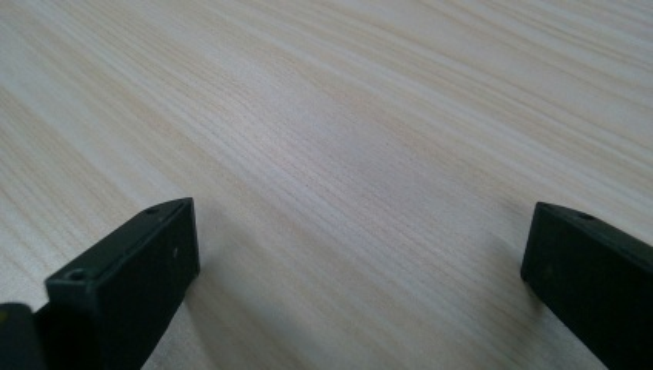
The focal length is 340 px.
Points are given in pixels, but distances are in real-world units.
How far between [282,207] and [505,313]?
0.071m

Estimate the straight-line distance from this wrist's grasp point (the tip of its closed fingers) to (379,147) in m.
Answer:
0.022

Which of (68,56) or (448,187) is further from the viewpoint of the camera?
(68,56)

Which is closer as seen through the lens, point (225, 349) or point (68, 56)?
point (225, 349)

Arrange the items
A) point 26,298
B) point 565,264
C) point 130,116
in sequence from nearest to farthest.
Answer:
point 565,264 < point 26,298 < point 130,116

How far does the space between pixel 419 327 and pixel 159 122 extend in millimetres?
109

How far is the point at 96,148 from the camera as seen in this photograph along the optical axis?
0.116m

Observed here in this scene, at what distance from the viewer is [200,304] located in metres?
0.093

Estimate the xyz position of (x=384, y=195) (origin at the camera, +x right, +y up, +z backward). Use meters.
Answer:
(0.019, -0.003, -0.108)

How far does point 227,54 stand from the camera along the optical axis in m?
0.136

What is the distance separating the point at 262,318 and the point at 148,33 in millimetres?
127

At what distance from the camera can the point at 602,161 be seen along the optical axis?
11.4cm

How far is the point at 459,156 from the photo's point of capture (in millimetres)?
114

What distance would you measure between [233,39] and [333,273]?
10.5cm

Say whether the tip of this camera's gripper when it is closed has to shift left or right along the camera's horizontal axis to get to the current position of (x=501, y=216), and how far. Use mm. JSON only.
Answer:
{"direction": "right", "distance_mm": 46}

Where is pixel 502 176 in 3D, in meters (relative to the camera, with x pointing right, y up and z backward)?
(0.059, 0.003, -0.111)

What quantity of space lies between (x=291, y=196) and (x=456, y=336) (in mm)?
61

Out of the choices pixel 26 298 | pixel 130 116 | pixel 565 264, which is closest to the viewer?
pixel 565 264

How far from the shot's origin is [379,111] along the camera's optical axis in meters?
0.123

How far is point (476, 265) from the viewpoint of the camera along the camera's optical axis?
97 millimetres

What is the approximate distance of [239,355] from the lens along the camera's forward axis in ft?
0.285

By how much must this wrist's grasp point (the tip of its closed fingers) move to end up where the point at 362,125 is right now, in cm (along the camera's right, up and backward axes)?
(0.4, 2.8, -0.8)

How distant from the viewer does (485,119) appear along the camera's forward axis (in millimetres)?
121

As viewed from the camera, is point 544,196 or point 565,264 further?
point 544,196

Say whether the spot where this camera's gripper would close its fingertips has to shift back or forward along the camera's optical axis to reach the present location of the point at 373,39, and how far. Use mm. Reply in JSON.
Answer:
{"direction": "forward", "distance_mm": 28}

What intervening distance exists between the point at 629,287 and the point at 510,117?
0.079 metres

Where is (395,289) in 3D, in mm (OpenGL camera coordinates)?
(19, -29, -94)
